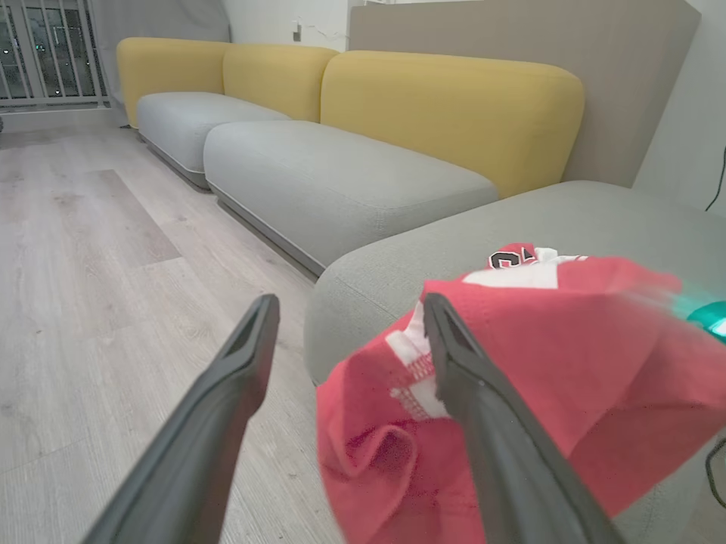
| camera depth of the point at [79, 222] | 1.42 metres |
| the point at [305, 298] distance from viewpoint | 1.11 metres |
| depth to the point at [378, 42] | 1.81 metres |
| sensor-to-point at [63, 411] distance | 0.72 metres |
| the point at [265, 231]–the point at [63, 411] distance | 0.77 metres |
| farther target (the point at [127, 100], the point at [121, 110]) | the point at [121, 110] |
| viewer distance to the point at [265, 231] | 1.32 metres |
| distance from the point at [305, 298] to the point at [121, 110] | 2.92 metres |
